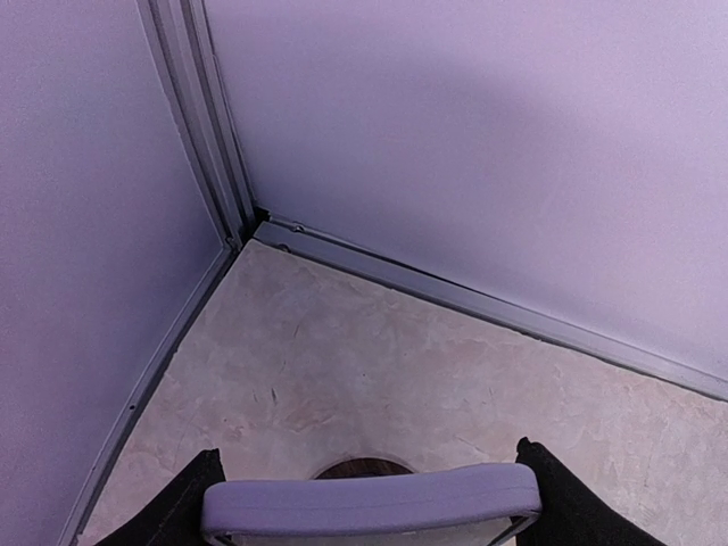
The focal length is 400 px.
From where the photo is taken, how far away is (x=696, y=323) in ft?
0.84

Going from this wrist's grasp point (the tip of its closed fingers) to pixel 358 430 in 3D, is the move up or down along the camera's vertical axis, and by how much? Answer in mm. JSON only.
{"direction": "down", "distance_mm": 58}

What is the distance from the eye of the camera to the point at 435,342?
0.989 feet

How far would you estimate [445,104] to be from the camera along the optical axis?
0.22 metres

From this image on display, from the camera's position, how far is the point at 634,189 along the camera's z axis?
0.665 feet

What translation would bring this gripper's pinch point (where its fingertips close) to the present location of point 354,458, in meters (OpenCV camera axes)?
(-0.009, 0.075, 0.159)

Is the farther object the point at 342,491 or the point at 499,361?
the point at 499,361

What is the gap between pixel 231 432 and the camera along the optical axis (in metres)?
0.26

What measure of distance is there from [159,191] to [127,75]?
97 mm

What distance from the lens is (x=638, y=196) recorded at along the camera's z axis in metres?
0.20

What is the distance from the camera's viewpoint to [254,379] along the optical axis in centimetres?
28.3

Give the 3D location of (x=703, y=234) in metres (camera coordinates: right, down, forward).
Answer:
(0.222, -0.025, 0.197)

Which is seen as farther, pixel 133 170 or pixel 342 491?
pixel 133 170

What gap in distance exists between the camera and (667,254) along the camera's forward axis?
224 mm

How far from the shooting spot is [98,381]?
261mm

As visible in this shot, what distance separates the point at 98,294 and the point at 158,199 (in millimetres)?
86

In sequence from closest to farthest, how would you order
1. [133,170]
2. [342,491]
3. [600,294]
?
[342,491], [133,170], [600,294]

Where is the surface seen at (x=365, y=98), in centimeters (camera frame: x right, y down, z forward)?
(0.0, -10.9, 23.5)

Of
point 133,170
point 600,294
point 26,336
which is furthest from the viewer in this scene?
point 600,294

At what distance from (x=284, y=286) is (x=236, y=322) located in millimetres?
50

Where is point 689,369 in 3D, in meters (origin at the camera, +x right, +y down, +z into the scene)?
(0.311, 0.091, 0.289)

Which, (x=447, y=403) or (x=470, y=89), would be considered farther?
(x=447, y=403)

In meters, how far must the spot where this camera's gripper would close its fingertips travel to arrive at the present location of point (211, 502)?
0.05

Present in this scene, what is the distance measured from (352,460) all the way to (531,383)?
0.478 feet

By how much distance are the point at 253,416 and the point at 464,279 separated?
0.676 ft

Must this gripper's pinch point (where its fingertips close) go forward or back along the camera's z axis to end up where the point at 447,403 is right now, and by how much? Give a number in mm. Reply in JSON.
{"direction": "forward", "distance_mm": 182}

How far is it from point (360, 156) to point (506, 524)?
0.833ft
